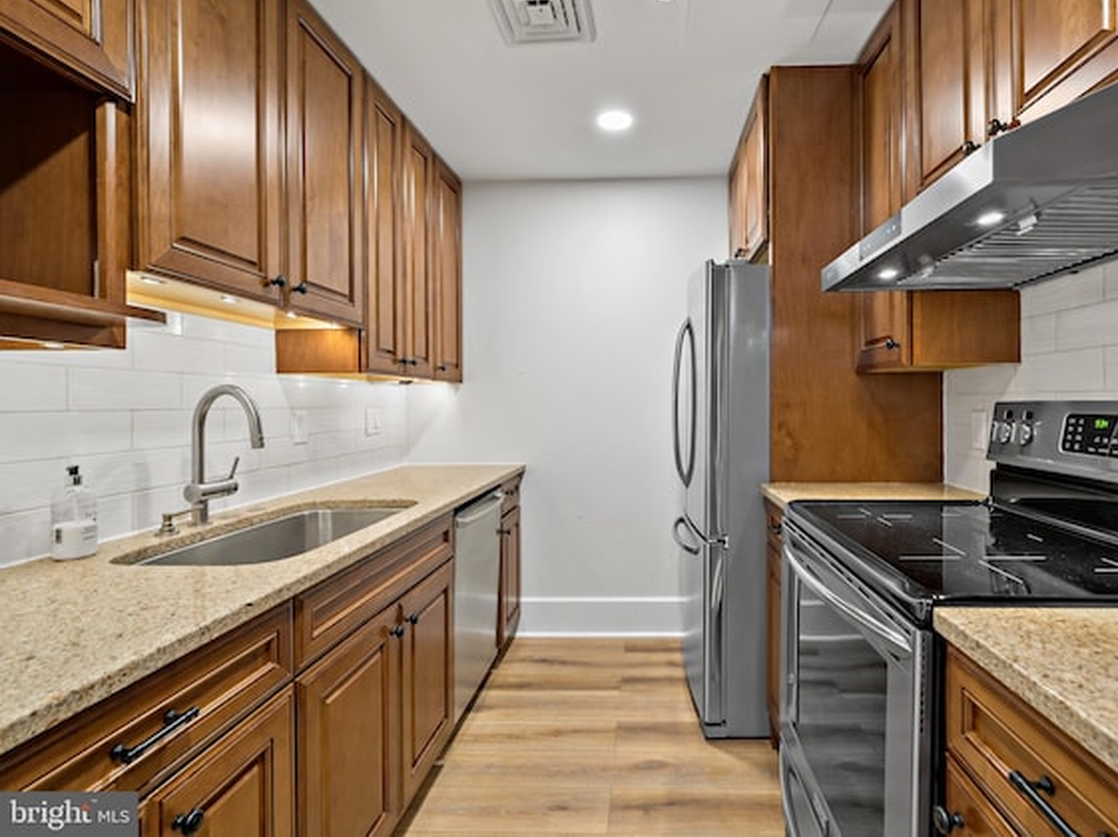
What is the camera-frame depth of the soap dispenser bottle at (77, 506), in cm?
136.6
